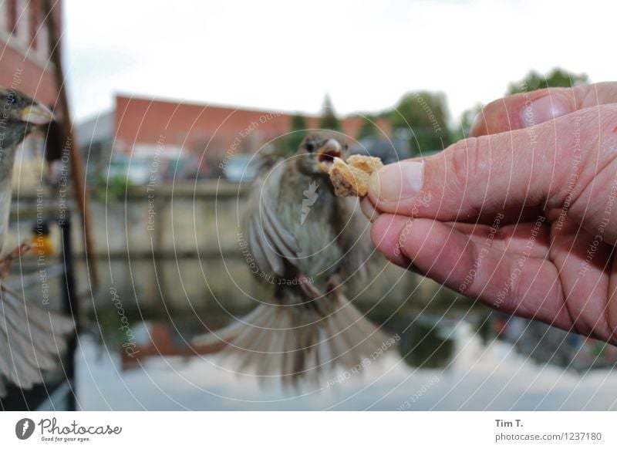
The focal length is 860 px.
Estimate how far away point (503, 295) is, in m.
0.456
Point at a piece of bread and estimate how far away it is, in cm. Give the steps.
Location: (353, 174)
Opposite edges: (334, 187), (379, 158)
Apparent span = √((379 - 334)² + (187 - 158)²) = 54 px
Real span ≈ 2.6 cm
Depth = focal length · real span / apparent span = 860 · 2.6 / 54 = 41.4 cm
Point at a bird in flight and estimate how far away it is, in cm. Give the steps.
Location: (301, 270)
Opposite edges: (292, 383), (311, 133)
Apparent span = √((311 - 292)² + (383 - 133)²) = 251 px
Real span ≈ 13.8 cm
Depth = focal length · real span / apparent span = 860 · 13.8 / 251 = 47.3 cm
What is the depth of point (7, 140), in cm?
41.3
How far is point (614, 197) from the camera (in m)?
0.403
